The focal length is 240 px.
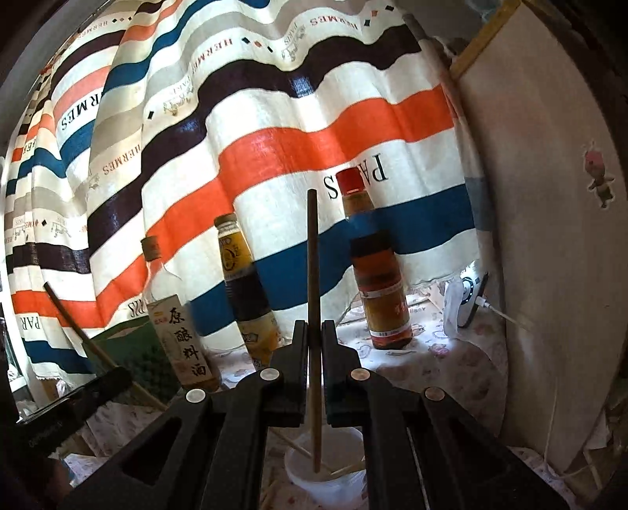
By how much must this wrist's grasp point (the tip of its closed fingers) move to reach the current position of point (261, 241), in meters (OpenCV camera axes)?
(-0.059, -0.062, 0.134)

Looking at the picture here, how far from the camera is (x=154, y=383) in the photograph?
0.279 m

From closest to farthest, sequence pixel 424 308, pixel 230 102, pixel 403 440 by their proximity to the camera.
pixel 403 440, pixel 230 102, pixel 424 308

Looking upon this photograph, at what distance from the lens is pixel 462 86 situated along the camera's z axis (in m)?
0.187

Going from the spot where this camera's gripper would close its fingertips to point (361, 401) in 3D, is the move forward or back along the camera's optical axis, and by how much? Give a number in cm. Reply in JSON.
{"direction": "back", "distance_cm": 6.1}

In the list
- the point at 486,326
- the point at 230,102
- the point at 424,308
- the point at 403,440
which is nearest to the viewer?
the point at 403,440

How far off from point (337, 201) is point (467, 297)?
0.766 ft

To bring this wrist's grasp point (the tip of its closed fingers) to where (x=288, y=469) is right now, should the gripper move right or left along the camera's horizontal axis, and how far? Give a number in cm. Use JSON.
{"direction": "left", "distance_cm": 2.9}

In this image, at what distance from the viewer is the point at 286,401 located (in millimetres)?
69

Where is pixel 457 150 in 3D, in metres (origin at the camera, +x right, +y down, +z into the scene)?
(0.180, -0.144, 0.240)

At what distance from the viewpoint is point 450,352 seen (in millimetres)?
262

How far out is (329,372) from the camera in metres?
0.078

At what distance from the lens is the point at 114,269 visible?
338 millimetres

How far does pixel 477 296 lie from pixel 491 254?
2.53 inches

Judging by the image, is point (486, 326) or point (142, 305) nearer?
point (486, 326)

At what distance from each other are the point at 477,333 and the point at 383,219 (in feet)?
0.667

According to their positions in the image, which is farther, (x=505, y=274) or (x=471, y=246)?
(x=471, y=246)

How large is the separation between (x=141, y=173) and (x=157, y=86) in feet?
0.558

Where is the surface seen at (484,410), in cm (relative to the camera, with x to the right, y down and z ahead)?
(28.6, 24.6, 27.3)

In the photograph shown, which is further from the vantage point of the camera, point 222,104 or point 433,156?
point 433,156

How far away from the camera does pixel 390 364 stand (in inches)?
10.99

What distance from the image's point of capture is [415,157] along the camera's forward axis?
269mm

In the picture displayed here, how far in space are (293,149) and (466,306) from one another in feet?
1.022

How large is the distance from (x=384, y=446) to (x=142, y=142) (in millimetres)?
475

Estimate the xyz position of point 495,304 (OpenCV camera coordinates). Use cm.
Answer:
(24.7, 5.4, 25.7)

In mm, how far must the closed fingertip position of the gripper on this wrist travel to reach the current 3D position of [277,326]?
180

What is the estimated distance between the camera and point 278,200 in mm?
254
